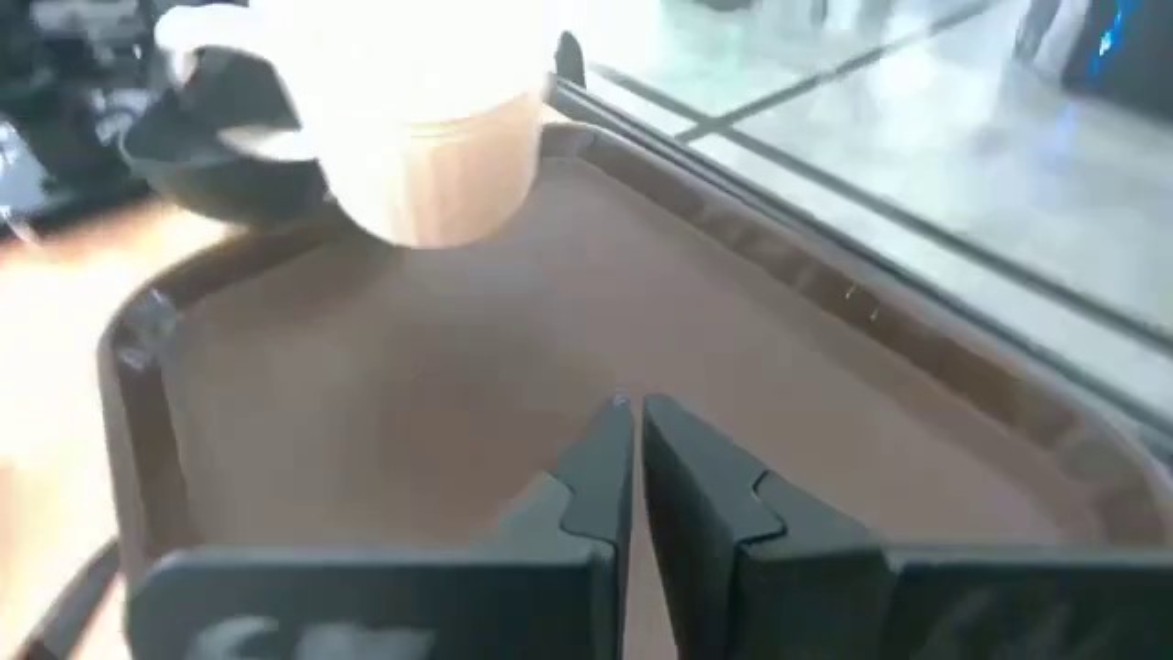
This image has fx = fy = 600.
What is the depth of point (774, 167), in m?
1.863
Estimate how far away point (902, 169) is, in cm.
180.8
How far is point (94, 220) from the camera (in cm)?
45.8
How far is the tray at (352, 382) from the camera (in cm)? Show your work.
True size ~ 44.4 cm
Edges: (99, 364), (964, 330)
Apparent size = sqrt((964 - 99)**2 + (364 - 330)**2) = 866 px
Depth = focal length * true size / apparent size = 600 * 44.4 / 866 = 30.8 cm
